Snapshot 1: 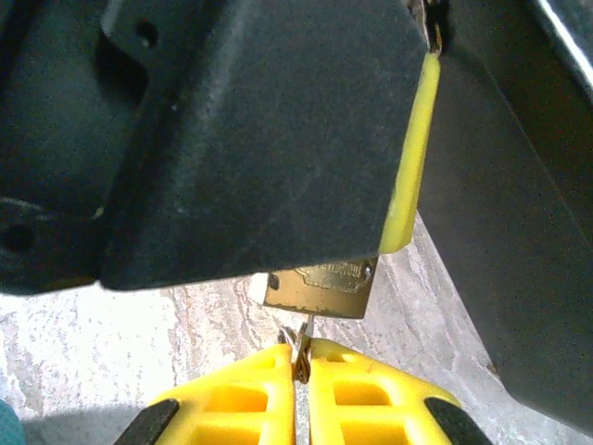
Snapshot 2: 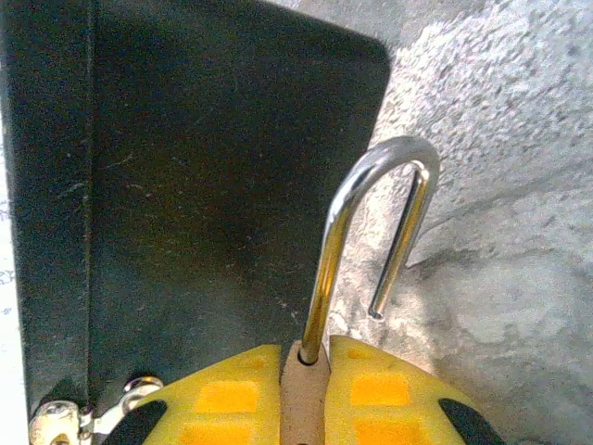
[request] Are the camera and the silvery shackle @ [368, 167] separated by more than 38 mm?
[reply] Yes
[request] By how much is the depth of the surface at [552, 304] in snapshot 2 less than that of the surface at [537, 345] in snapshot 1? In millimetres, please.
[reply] 31
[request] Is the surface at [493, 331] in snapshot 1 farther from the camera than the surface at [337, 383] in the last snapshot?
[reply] Yes
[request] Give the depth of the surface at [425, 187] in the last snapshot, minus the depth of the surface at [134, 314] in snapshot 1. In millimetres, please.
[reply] -50
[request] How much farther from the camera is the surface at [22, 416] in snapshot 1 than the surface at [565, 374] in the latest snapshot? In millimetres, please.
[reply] 62
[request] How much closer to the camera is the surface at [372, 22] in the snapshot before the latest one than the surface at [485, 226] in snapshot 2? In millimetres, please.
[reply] 26
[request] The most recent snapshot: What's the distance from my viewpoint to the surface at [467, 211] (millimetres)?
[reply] 77
